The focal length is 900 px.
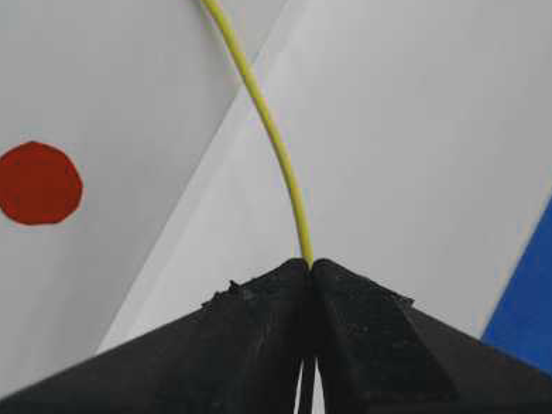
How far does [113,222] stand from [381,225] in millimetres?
67

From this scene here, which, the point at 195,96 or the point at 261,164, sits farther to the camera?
the point at 261,164

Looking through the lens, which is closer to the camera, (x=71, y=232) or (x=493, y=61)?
(x=71, y=232)

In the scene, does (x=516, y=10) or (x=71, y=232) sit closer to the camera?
(x=71, y=232)

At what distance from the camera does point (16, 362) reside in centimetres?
17.8

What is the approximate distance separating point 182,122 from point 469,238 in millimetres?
80

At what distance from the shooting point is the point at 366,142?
213 millimetres

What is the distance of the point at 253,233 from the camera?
8.18 inches

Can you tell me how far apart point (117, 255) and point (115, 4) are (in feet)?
0.16

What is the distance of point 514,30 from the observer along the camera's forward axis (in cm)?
21.9

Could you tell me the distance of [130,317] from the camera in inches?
7.85

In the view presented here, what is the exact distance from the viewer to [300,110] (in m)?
0.21

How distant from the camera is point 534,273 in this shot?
0.756 ft

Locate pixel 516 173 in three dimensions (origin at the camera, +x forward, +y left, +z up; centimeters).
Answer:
(22.2, -6.0, 0.8)

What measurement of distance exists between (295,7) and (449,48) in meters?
0.04

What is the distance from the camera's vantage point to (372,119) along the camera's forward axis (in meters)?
0.21

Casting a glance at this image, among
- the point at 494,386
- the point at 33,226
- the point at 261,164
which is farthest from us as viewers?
the point at 261,164

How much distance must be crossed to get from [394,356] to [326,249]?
0.386ft

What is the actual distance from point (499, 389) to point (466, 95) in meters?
0.15

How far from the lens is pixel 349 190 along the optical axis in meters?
0.21

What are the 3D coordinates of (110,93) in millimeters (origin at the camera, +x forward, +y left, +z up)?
(179, 32, 22)

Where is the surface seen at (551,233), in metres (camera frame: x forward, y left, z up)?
(0.230, -0.071, -0.007)

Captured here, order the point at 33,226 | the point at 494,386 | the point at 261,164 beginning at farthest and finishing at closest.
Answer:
the point at 261,164
the point at 33,226
the point at 494,386
